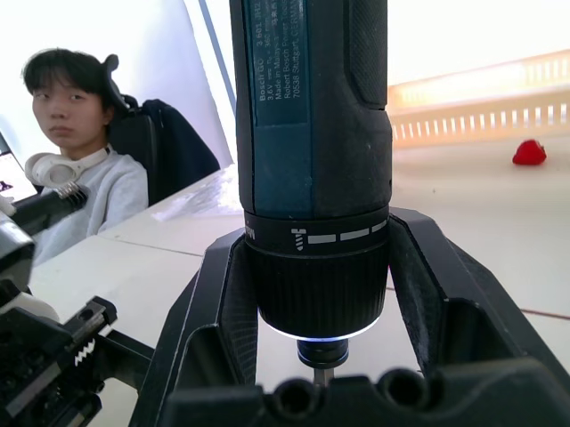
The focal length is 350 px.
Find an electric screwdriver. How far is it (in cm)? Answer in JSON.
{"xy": [312, 57], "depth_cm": 6.7}
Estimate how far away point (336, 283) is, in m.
0.080
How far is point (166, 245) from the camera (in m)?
0.479
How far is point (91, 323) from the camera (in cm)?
12.8
